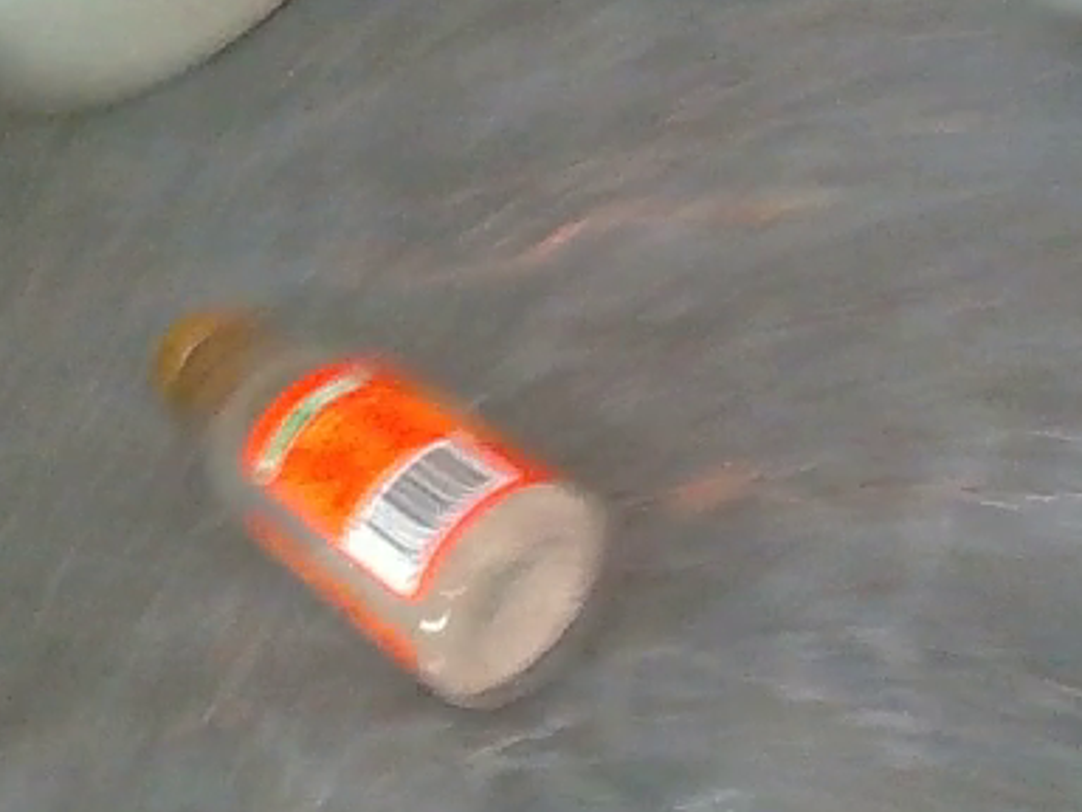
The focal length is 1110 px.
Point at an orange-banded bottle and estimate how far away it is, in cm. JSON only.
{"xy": [421, 523], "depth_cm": 24.9}
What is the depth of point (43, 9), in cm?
45.2
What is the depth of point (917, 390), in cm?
29.5
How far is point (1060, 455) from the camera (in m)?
0.27
